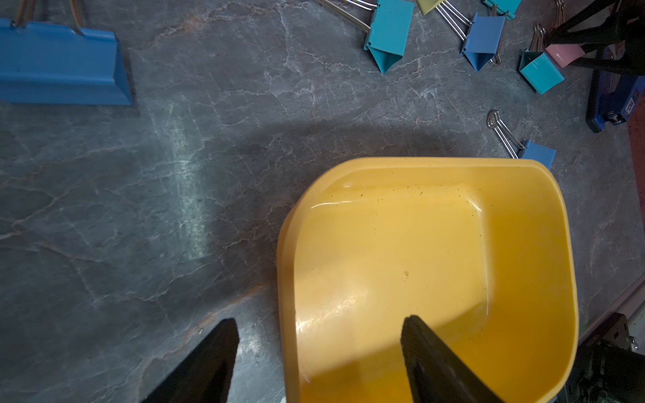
How far away does the point at [468, 58] sit from the point where this was shot, in centimetres? Roughly is fine. Just the number.

25

Please tell me the depth of the point at [135, 54] as seen from the camera. Report lengths in centimetres. Roughly is fine. Just the number.

13

Find the distance between the point at [585, 255] and the camera. Report lengths in centimetres. Roughly is fine. Just the number.

34

